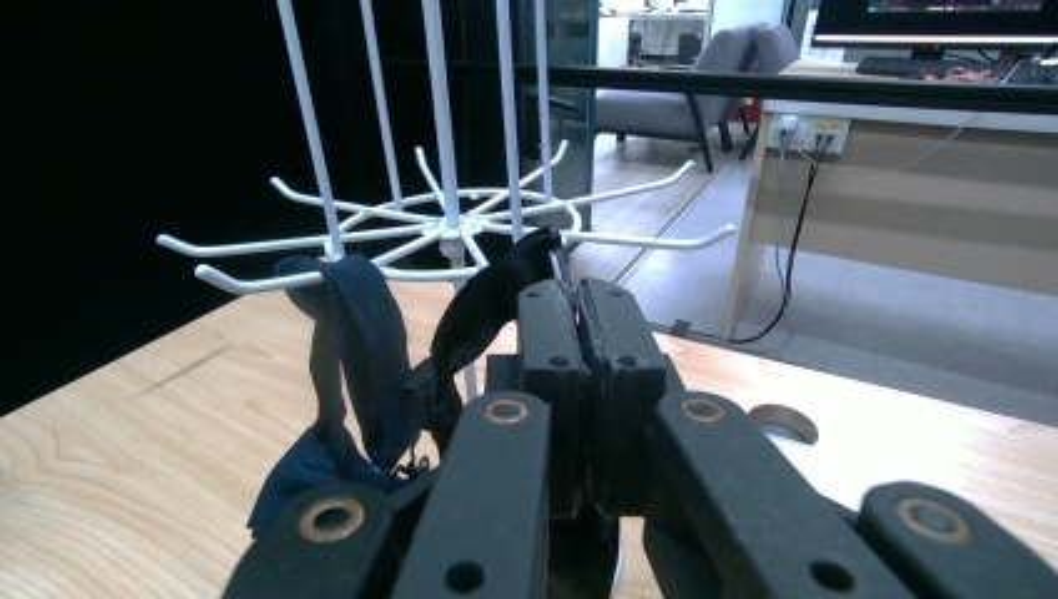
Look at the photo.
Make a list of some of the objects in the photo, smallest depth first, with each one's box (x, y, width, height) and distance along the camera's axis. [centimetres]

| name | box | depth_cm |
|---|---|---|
| dark blue cloth | [250, 255, 169, 282] | 16.8 |
| wooden desk | [0, 285, 1058, 312] | 37.2 |
| wooden desk | [724, 100, 334, 237] | 120.6 |
| white power socket | [766, 115, 82, 40] | 126.0 |
| black keyboard | [856, 55, 152, 22] | 139.4 |
| gray armchair | [594, 25, 162, 147] | 295.0 |

